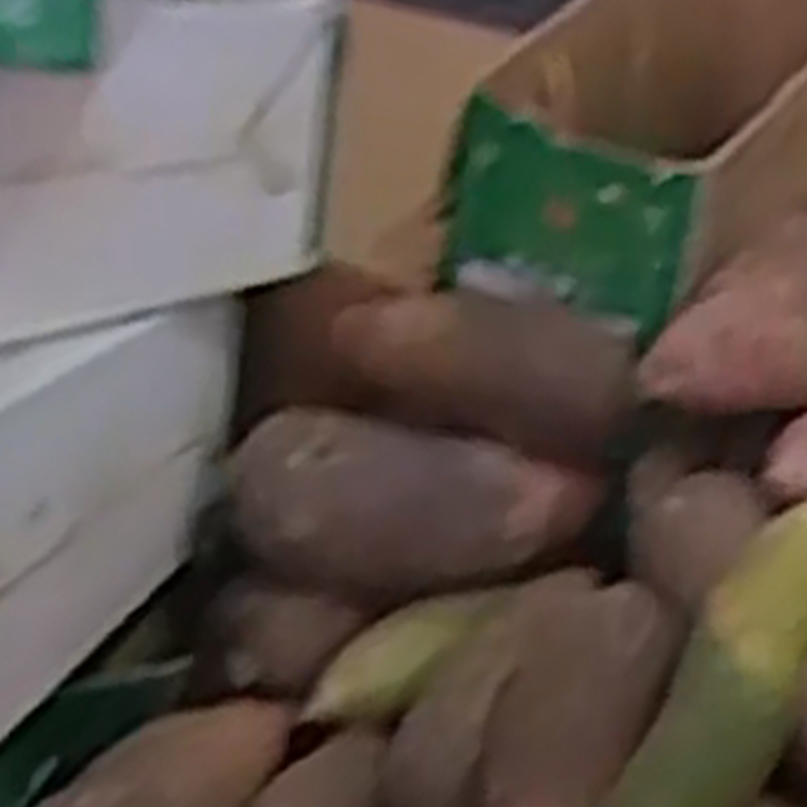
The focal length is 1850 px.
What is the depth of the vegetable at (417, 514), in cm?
92.4
